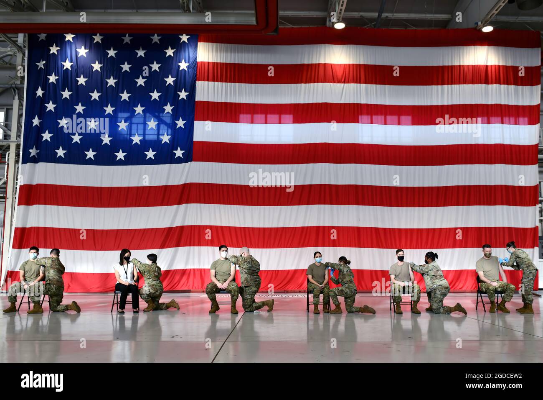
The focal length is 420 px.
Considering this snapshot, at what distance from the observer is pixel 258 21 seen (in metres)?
8.32

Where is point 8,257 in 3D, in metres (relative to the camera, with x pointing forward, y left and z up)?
(12.36, 7.74, -1.68)

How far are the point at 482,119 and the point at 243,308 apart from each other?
921cm

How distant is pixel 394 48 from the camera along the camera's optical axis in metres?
12.9

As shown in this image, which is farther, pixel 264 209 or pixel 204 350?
pixel 264 209

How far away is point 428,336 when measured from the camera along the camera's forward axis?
18.5ft

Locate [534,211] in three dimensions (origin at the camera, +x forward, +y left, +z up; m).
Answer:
(12.26, -7.68, -0.32)

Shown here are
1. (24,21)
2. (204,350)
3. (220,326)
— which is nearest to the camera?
(204,350)

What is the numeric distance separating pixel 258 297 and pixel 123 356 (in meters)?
6.99

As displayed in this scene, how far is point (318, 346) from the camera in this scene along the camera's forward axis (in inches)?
196

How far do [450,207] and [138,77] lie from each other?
10.1m

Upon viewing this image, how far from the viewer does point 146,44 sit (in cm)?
1280

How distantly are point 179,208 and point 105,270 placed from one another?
2.72 metres

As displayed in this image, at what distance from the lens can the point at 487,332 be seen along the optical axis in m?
5.96

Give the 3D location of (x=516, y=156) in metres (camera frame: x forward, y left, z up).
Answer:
(12.49, -7.29, 1.30)

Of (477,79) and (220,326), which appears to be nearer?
(220,326)

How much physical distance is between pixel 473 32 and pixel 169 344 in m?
12.7

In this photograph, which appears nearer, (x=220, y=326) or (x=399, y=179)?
(x=220, y=326)

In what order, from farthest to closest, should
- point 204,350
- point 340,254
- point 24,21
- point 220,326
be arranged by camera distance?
1. point 340,254
2. point 24,21
3. point 220,326
4. point 204,350

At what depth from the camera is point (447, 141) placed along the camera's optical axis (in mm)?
12508

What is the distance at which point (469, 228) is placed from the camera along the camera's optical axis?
480 inches

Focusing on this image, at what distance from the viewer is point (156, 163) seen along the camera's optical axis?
1234 centimetres

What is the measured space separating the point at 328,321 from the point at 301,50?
8.76 meters
